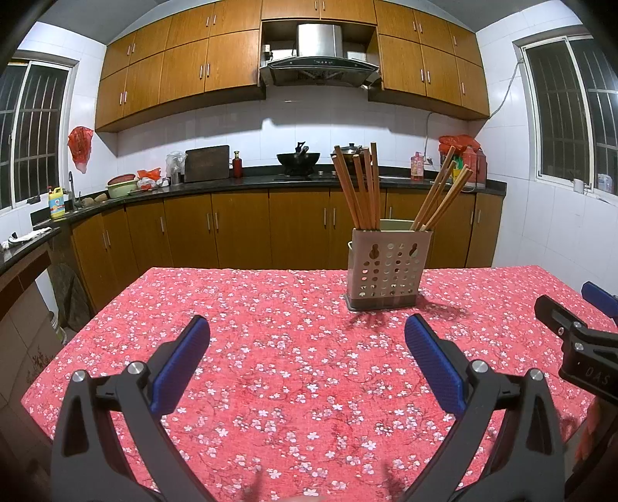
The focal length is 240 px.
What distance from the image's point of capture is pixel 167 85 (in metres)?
1.273

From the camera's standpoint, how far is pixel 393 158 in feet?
6.312

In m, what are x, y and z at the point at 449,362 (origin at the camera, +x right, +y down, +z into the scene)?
(0.053, 0.042, 0.071)

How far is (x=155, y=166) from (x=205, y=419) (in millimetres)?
2339

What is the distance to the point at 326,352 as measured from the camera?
302mm

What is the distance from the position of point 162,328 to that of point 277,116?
6.312 ft

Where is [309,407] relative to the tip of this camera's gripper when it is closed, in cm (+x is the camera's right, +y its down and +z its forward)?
(0.1, 13.4, 8.7)

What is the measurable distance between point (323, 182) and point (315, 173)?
317 millimetres

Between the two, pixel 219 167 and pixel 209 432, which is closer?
pixel 209 432

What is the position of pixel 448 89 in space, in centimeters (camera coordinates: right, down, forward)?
(116.5, -134.8, 136.9)

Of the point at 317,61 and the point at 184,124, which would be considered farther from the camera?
the point at 184,124

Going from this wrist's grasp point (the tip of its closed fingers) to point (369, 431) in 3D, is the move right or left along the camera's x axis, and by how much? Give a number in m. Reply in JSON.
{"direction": "right", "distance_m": 0.062}

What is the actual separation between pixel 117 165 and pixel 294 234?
6.814 ft

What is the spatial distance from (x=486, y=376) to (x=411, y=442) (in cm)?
18.4

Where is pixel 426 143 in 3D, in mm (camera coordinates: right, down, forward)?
(1120, -1029, 1875)

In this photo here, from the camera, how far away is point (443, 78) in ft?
4.369

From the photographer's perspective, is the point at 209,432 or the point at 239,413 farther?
the point at 239,413

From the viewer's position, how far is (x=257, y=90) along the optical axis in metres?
1.472

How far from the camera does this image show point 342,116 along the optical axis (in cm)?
178.8

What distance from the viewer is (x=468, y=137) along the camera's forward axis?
170.4 centimetres

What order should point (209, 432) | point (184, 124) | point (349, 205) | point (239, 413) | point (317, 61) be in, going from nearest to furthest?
point (209, 432) → point (239, 413) → point (349, 205) → point (317, 61) → point (184, 124)

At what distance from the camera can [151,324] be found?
1.084 feet

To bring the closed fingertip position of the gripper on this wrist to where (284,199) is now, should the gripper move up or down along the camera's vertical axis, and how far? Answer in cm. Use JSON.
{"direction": "up", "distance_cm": 36.1}

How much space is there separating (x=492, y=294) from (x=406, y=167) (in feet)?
6.026

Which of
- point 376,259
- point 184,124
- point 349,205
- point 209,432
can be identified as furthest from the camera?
point 184,124

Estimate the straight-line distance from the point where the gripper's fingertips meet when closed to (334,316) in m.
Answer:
0.266

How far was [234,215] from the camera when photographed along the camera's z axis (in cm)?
147.1
